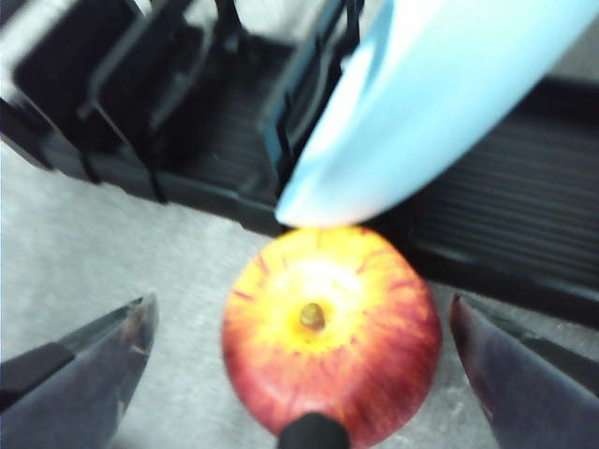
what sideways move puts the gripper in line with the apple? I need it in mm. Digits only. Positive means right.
+7
